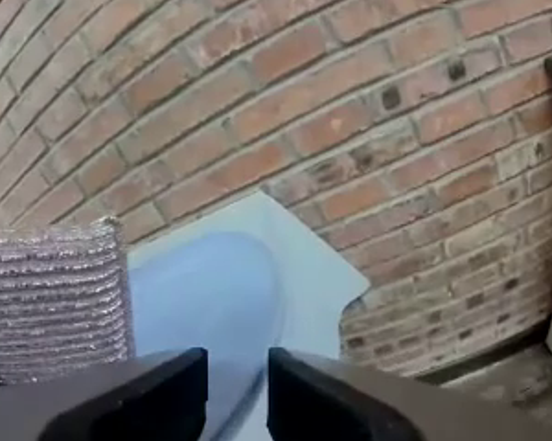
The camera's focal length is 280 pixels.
the spot at pixel column 0, row 37 observed depth (centimetres)	29
the spot at pixel column 425, row 217 observed depth (centimetres)	45
the spot at pixel column 490, row 180 observed depth (centimetres)	42
